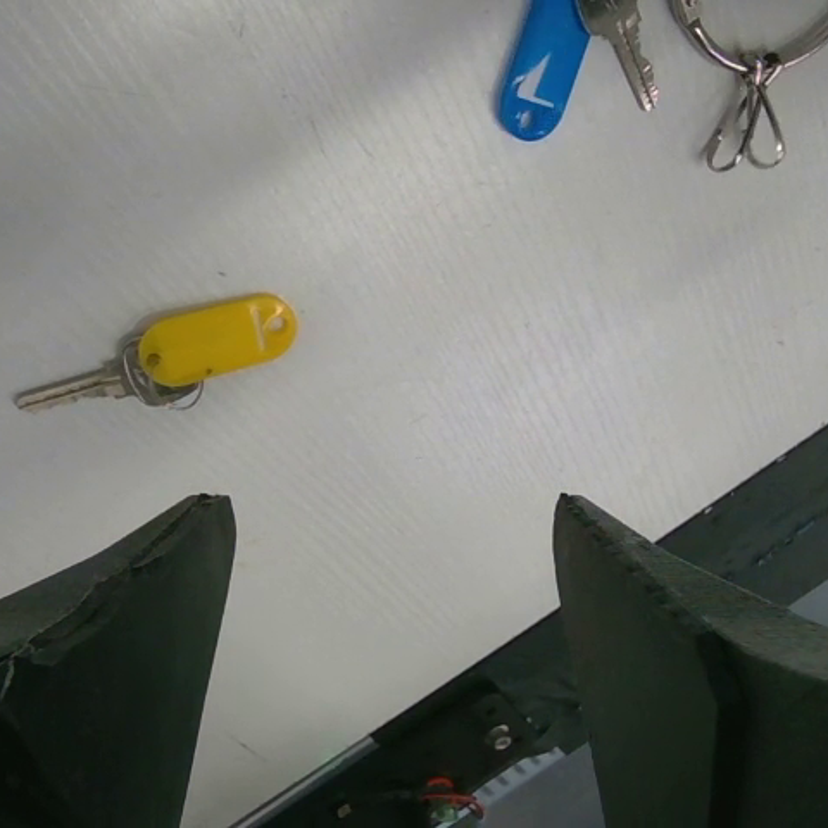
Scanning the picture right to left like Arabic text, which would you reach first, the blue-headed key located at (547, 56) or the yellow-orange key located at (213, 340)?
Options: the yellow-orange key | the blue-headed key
the blue-headed key
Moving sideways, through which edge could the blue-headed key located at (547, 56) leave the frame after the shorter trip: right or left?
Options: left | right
right
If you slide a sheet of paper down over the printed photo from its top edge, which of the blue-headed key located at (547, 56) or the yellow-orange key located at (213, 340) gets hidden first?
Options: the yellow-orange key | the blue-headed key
the blue-headed key
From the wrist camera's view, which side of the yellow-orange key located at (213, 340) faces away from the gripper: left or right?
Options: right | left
left
